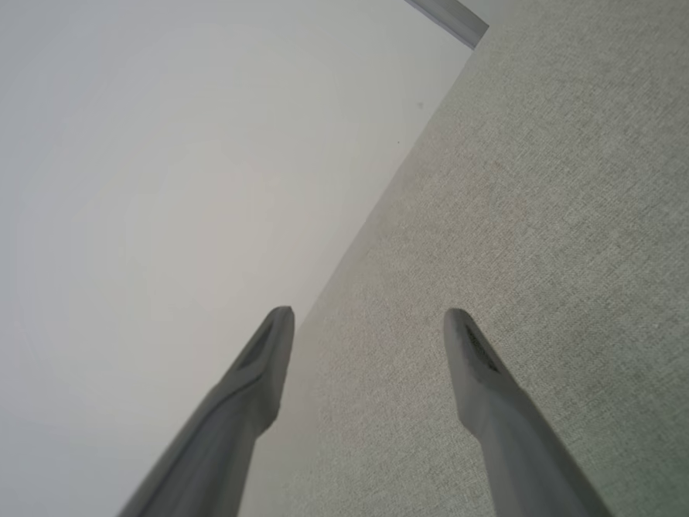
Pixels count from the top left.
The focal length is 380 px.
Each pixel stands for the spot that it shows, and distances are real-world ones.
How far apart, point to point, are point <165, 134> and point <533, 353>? 564 mm
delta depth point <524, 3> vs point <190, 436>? 223 mm
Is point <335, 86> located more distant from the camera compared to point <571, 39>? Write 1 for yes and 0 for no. 1
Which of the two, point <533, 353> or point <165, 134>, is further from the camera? point <165, 134>
